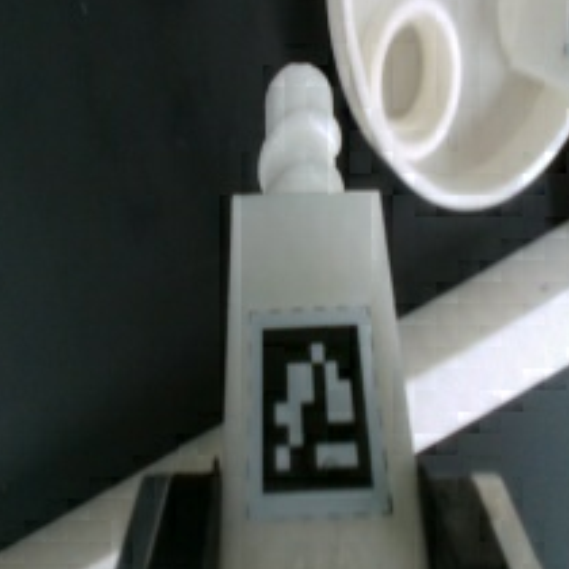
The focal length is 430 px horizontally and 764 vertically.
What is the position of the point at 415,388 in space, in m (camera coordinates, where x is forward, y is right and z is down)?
(0.175, 0.054, 0.024)

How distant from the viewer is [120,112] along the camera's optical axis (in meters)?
0.171

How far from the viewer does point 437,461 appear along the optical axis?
8.62 inches

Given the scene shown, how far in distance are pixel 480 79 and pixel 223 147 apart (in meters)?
0.107

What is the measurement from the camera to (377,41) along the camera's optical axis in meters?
0.148

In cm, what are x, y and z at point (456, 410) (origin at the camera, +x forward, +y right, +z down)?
(17.9, 7.2, 3.0)

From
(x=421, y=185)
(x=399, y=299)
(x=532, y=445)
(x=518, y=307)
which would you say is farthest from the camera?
(x=532, y=445)

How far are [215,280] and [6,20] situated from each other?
0.096 m

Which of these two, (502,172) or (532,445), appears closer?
(502,172)

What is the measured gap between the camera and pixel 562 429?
222 mm

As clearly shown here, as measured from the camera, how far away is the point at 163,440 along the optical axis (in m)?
0.202

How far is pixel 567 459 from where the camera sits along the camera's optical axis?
0.743 ft

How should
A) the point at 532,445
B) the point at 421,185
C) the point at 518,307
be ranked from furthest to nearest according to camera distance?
the point at 532,445 → the point at 518,307 → the point at 421,185

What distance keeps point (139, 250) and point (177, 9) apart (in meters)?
0.058

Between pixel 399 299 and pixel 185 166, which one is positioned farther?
pixel 399 299

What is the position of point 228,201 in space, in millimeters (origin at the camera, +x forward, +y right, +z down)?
(182, -24, -20)

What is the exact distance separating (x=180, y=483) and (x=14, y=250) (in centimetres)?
14.3

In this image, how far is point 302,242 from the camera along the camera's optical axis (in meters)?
0.087

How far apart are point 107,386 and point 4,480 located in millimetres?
55

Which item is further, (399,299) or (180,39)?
(399,299)

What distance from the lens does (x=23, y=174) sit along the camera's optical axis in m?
0.173

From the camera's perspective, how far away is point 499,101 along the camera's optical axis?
17.6 centimetres

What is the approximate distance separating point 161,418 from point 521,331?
158 mm
